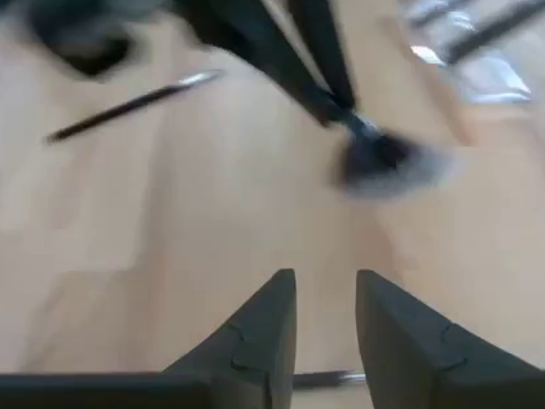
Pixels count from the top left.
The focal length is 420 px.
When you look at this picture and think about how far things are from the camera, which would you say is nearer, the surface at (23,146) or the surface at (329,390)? The surface at (329,390)
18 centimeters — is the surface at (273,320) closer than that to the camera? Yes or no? Yes
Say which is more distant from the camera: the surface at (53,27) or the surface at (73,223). The surface at (73,223)
